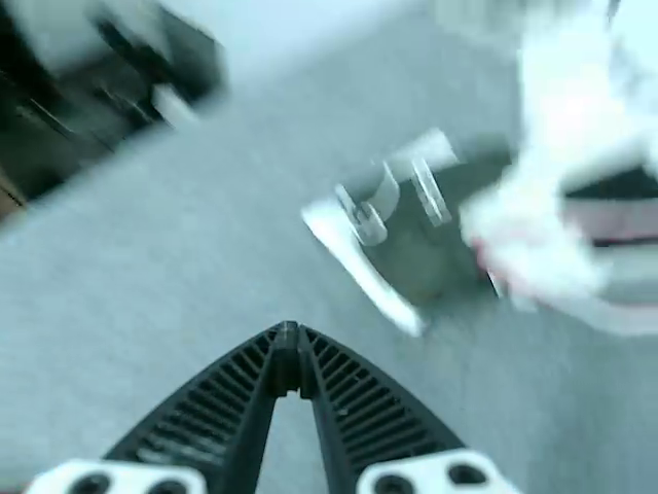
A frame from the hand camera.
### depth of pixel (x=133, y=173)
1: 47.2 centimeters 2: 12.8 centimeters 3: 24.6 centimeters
1: 47.2 centimeters

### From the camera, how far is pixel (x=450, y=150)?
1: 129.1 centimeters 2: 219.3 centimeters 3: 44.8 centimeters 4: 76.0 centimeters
3: 44.8 centimeters

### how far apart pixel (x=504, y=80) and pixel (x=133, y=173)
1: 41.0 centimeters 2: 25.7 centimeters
1: 41.0 centimeters

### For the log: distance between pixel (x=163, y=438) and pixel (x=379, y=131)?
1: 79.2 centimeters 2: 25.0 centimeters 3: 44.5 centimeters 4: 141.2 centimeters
3: 44.5 centimeters

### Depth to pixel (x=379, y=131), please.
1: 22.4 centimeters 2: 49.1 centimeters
2: 49.1 centimeters

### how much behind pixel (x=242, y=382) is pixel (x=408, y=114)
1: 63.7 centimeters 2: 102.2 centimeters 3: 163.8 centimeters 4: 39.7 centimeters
4: 39.7 centimeters

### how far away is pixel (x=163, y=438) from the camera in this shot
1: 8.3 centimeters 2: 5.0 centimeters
1: 8.3 centimeters

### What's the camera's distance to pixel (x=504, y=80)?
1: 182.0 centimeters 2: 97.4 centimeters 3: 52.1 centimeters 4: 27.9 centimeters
3: 52.1 centimeters

